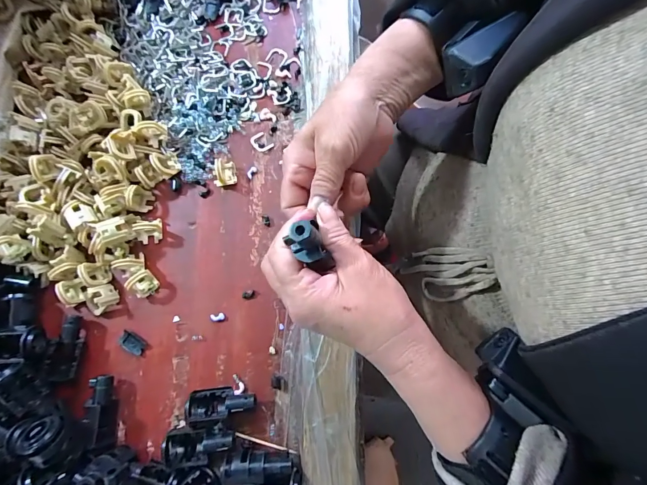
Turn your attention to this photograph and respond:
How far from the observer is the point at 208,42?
0.36 metres

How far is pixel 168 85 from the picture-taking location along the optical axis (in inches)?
13.34

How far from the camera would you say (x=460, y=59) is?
0.23 m

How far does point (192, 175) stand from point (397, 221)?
0.723 ft

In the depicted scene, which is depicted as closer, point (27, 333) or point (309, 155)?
point (309, 155)

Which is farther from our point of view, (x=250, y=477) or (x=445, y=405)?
(x=250, y=477)

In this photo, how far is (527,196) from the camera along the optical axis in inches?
6.72

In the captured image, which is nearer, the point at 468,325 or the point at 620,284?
the point at 620,284

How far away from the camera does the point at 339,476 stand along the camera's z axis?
26.2cm

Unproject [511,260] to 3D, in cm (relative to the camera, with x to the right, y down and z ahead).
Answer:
(10.1, 1.0, 18.9)

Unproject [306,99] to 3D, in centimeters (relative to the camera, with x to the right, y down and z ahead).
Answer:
(-1.6, -13.7, 33.7)

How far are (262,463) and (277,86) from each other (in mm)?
332

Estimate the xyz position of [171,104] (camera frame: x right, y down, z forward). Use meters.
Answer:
(-0.145, -0.132, 0.334)

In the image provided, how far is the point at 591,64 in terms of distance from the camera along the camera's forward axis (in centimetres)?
14.9

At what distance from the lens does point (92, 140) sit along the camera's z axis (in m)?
0.32

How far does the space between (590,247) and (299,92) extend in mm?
281

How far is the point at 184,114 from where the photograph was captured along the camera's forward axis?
0.33 metres

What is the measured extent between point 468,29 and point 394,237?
8.22 inches

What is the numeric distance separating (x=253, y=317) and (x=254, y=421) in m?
0.08

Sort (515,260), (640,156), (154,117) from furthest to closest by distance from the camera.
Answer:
1. (154,117)
2. (515,260)
3. (640,156)

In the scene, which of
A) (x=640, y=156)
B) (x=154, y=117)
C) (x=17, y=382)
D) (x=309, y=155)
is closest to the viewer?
(x=640, y=156)

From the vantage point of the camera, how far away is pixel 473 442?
19.3cm

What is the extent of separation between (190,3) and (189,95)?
0.11 metres
